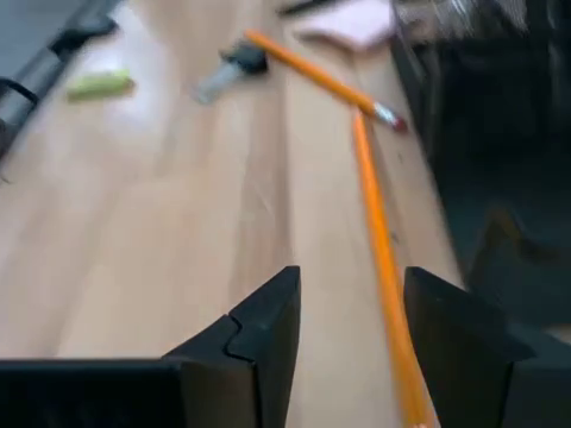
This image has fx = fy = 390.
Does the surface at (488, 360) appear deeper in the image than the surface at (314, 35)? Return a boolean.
false
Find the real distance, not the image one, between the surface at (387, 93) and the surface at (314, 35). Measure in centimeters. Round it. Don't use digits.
ten centimetres
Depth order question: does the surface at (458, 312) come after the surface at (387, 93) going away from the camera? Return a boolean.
false
